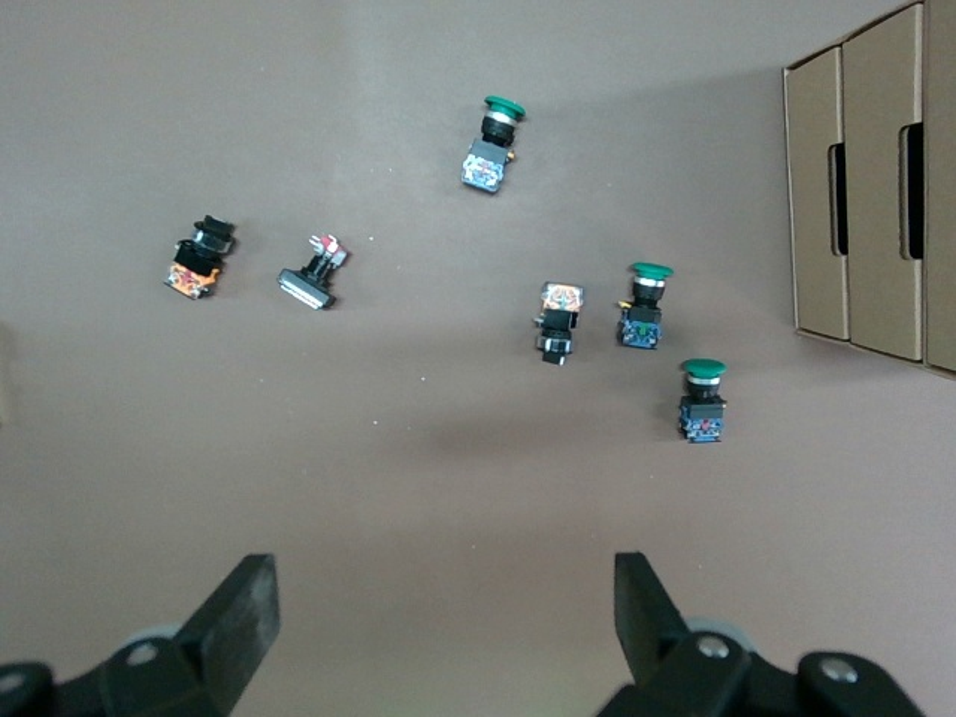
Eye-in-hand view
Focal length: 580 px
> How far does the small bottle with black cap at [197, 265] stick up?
3.4 cm
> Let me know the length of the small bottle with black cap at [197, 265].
7.8 cm
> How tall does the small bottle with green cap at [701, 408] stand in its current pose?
2.9 cm
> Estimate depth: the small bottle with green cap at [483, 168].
51.6 cm
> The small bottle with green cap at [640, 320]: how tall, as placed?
2.7 cm
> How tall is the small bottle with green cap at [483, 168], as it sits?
3.0 cm
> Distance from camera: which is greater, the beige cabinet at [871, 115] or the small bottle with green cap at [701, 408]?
the small bottle with green cap
